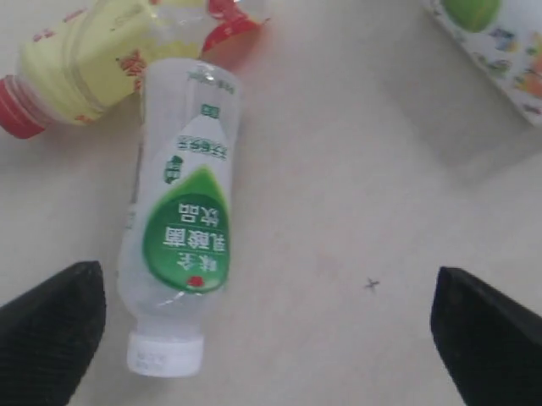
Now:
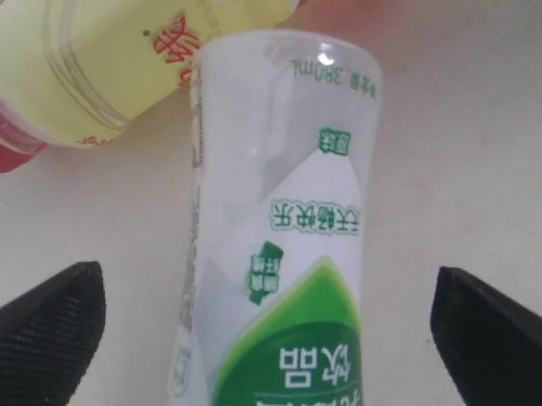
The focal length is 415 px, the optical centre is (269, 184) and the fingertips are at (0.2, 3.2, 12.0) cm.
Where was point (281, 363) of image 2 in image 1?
[180, 210]
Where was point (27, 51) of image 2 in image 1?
[50, 65]
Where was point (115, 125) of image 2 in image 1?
[97, 110]
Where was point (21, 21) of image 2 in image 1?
[49, 50]
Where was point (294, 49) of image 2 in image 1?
[189, 66]
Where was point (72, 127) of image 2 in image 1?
[71, 109]
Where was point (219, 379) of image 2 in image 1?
[149, 220]
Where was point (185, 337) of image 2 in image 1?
[132, 207]
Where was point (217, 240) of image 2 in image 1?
[150, 156]
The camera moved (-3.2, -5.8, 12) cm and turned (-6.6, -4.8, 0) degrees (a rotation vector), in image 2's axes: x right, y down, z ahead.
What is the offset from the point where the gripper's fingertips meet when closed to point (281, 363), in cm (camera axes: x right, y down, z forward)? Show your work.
Match in image 1: (180, 210)
Lens distortion: small
Corrected for the turn = (180, 210) rotated by (6.6, 4.8, 0) degrees = (216, 162)
Parallax in y = 162 - 363 = -201 px
Pixels from centre = 162 - 184 = -22 px
Depth = (focal length × move down - pixels from centre × move ahead) / parallax = (415 × (-5.8) - (-22) × 12) / (-201) = (-2407 - (-264)) / (-201) = -2143 / (-201) = 10.7 cm
Right of the camera = (x - centre x) × depth / focal length = (281 - 269) × 10.7 / 415 = 0.3 cm
Down from the camera = (y - centre y) × depth / focal length = (363 - 184) × 10.7 / 415 = 4.6 cm
From the fingertips = (right, down, depth) - fingertips = (0.3, 4.6, 10.7) - (0.2, 3.2, 12.0) = (0.1, 1.4, -1.3) cm
Would closing now pinch that exact spot? yes
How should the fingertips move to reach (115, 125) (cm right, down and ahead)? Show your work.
Match in image 1: (97, 110)
Lens distortion: small
Corrected for the turn = (97, 110) rotated by (6.6, 4.8, 0) degrees = (132, 63)
Parallax in y = 63 - 125 = -62 px
Pixels from centre = 63 - 184 = -121 px
Depth = (focal length × move down - pixels from centre × move ahead) / parallax = (415 × (-5.8) - (-121) × 12) / (-62) = (-2407 - (-1452)) / (-62) = -955 / (-62) = 15.4 cm
Right of the camera = (x - centre x) × depth / focal length = (115 - 269) × 15.4 / 415 = -5.7 cm
Down from the camera = (y - centre y) × depth / focal length = (125 - 184) × 15.4 / 415 = -2.2 cm
From the fingertips = (right, down, depth) - fingertips = (-5.7, -2.2, 15.4) - (0.2, 3.2, 12.0) = (-5.9, -5.4, 3.4) cm
Would closing now pinch that exact spot? no
